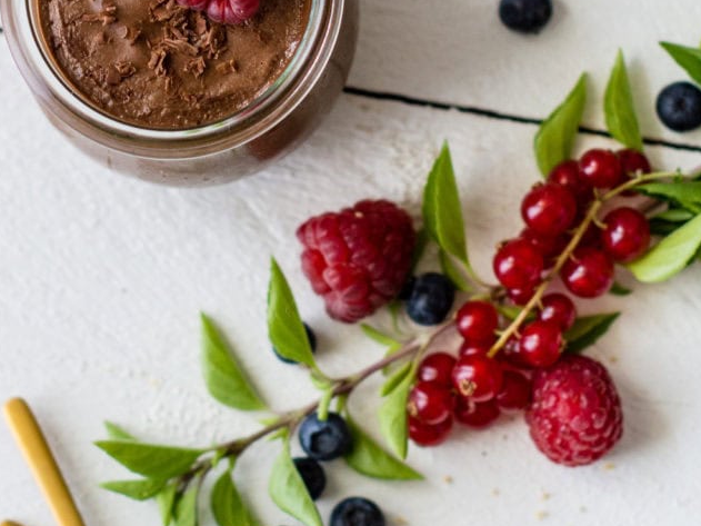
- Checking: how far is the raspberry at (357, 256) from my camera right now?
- 42.4 cm
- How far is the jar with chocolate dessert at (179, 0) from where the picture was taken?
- 38.6 cm
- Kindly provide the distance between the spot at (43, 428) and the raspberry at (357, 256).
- 8.1 cm
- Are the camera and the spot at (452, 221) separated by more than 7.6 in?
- yes
